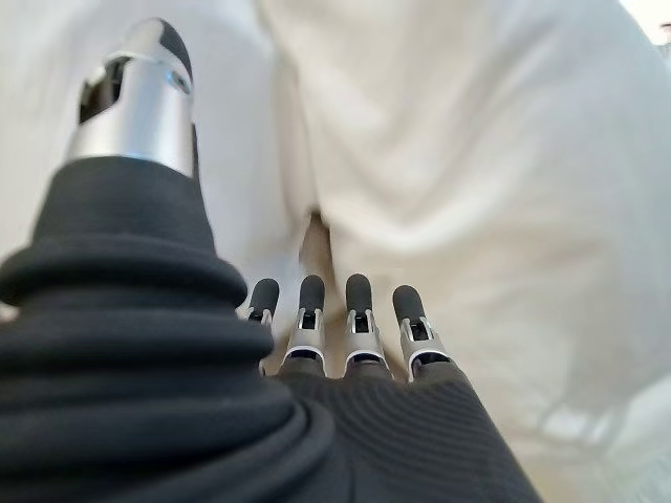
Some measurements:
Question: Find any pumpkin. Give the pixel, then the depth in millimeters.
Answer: Not visible

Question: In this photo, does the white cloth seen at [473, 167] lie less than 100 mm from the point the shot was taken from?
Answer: No

